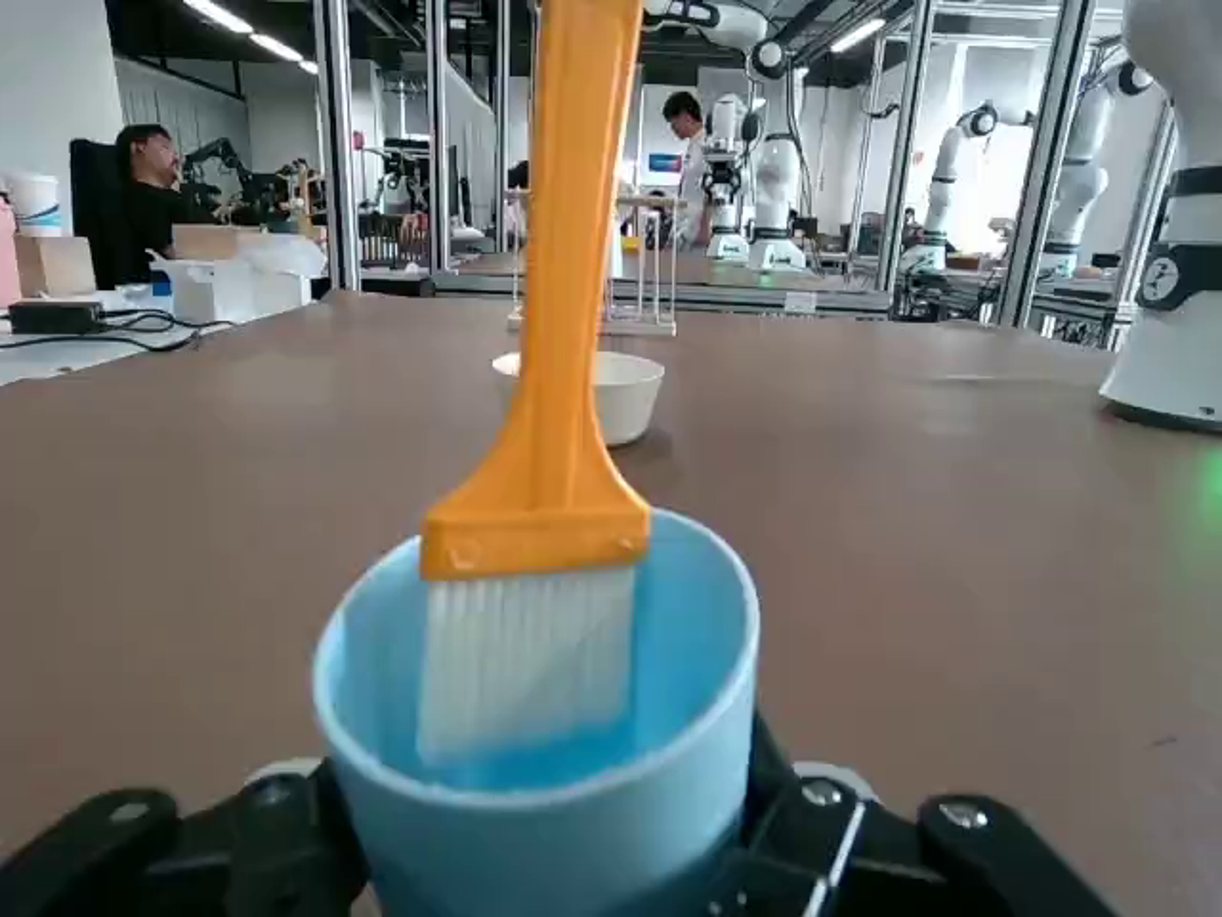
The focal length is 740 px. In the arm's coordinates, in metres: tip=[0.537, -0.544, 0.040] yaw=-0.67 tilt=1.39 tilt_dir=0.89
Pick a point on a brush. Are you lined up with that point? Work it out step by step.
Brush: at (550, 381)
Spot straight below the gripper: (572, 876)
Offset right in the image ≈ -0.004 m
Offset up in the image ≈ -0.026 m (as if seen from straight overhead; perspective puts the point's pixel above the landing spot)
Image right, in the arm's axes = (cos(yaw), sin(yaw)) = (cos(-0.67), sin(-0.67)) = (0.784, -0.621)
Image up, in the arm's axes = (-sin(yaw), cos(yaw)) = (0.621, 0.784)
Move = offset right × image right + offset up × image up = -0.004 × (0.784, -0.621) + (-0.026) × (0.621, 0.784) = (-0.019, -0.018) m
Target = tip + move = (0.537, -0.544) + (-0.019, -0.018) = (0.518, -0.562) m
Length of the move = √((-0.019)² + (-0.018)²) = 0.026 m
Lined up (within 0.02 m)? 0.026 ≥ 0.02, so no
